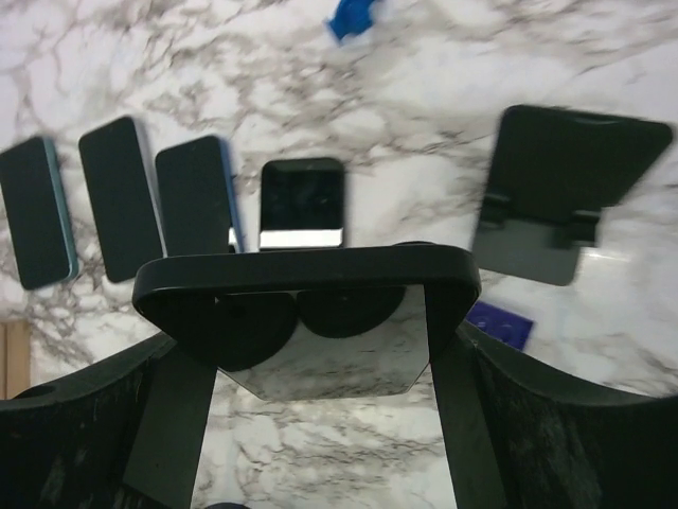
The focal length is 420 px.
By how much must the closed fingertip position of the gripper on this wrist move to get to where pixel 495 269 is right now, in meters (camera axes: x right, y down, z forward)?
(0.113, -0.011, 0.141)

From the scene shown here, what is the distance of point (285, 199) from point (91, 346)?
244 mm

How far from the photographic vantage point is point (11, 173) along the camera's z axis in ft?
1.374

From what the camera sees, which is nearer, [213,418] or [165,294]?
[165,294]

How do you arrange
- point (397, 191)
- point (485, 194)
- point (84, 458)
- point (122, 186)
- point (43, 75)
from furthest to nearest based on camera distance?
1. point (43, 75)
2. point (122, 186)
3. point (397, 191)
4. point (485, 194)
5. point (84, 458)

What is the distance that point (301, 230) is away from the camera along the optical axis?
13.01 inches

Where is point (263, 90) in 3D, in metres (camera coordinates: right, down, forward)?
(-0.066, -0.139, 0.348)

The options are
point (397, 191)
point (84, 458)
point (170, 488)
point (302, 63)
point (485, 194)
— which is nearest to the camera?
point (84, 458)

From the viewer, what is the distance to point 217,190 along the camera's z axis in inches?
13.75

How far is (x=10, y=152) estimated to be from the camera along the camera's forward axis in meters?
0.419

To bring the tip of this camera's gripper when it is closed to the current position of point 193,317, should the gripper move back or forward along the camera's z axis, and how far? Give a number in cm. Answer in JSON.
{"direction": "back", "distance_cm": 5.8}

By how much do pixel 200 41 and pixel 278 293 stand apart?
36.4cm

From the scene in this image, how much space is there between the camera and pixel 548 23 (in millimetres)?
286

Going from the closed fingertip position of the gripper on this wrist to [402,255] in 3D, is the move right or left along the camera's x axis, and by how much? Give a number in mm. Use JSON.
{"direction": "right", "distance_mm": 17}

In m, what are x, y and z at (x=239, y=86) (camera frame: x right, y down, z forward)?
(-0.087, -0.146, 0.354)

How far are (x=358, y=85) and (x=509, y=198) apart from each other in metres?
0.151

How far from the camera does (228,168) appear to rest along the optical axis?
1.148 ft

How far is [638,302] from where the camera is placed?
268mm

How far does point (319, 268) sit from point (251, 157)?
0.963ft

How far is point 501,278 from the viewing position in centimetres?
29.2

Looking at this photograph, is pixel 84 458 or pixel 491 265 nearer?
pixel 84 458

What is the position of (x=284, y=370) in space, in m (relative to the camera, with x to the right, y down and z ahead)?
(-0.020, 0.040, 0.145)

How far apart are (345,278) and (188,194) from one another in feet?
1.036

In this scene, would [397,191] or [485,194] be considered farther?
[397,191]

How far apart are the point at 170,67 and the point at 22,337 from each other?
0.304 m

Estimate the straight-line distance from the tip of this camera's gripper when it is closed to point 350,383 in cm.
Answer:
3.7

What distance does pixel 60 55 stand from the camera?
0.413 meters
